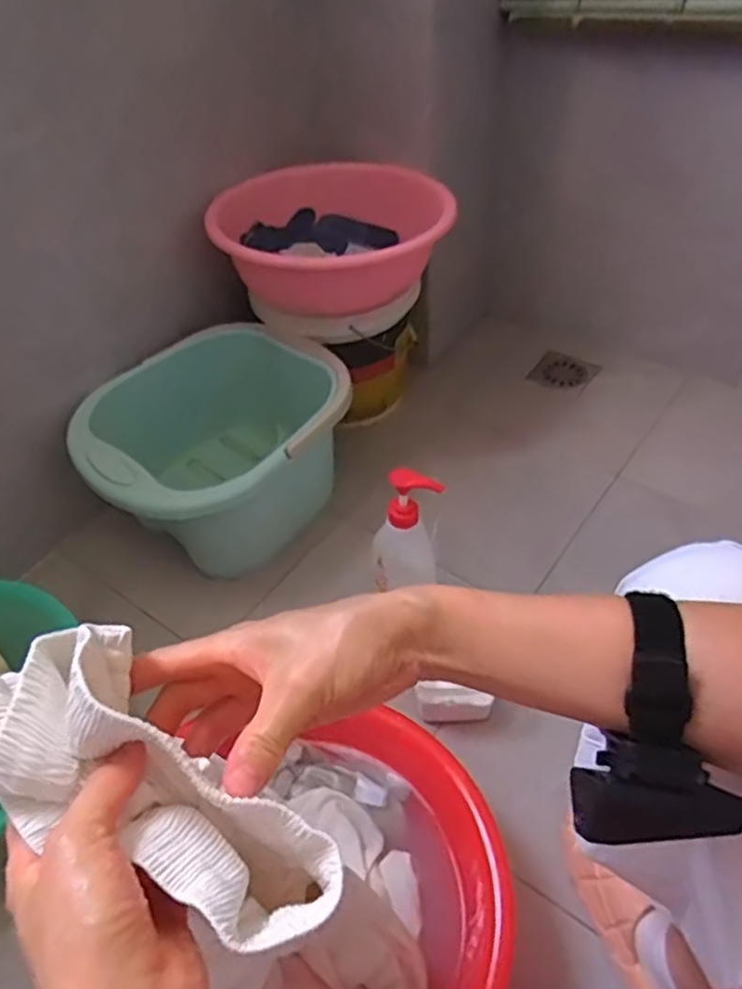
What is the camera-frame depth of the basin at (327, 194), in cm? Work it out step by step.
Edge pixels: (203, 224), (454, 224)
Physical size parallel to the image plane: about 38.4 cm
Size in the image = 454 - 203 = 251 px
Focal length: about 720 px
Distance = focal length * physical size / size in the image = 720 * 38.4 / 251 = 110.2 cm
